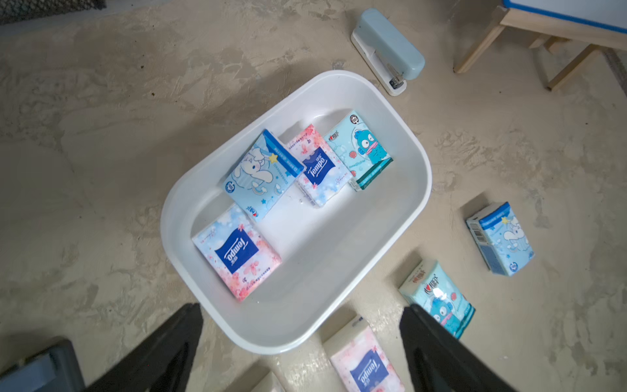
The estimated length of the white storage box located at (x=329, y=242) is 24 cm.
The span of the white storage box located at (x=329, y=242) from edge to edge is 16 cm.
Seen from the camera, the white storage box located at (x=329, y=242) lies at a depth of 26 cm.
